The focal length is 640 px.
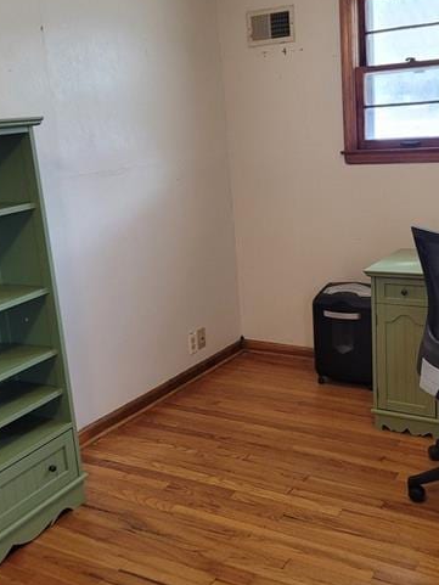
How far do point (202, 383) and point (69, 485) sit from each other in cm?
134

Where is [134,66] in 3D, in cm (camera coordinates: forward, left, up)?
(339, 46, 122)

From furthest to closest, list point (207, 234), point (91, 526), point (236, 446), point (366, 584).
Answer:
point (207, 234)
point (236, 446)
point (91, 526)
point (366, 584)

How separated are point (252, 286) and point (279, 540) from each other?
2113 mm

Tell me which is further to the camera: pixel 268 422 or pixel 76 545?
pixel 268 422

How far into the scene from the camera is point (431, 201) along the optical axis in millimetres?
3529

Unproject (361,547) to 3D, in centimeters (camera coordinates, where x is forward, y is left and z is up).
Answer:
(237, -52, -93)

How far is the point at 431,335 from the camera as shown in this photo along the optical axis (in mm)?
2473

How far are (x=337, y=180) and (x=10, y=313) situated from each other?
2.06 meters

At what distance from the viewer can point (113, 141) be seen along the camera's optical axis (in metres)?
3.30

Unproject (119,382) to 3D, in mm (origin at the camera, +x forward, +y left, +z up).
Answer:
(3491, 532, -479)

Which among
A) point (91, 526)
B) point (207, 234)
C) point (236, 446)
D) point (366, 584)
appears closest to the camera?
point (366, 584)

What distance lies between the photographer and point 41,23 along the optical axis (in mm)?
2865

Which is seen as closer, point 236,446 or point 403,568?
point 403,568

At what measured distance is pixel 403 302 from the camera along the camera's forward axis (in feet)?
9.92

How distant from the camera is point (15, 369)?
8.26 ft

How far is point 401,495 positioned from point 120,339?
5.34ft

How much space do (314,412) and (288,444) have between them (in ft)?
1.18

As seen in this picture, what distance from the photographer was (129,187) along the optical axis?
3425 millimetres

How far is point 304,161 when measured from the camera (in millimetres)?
3897

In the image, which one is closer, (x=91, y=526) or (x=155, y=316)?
(x=91, y=526)

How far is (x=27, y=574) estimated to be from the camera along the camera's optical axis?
2412 millimetres

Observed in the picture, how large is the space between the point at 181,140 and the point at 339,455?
200 cm
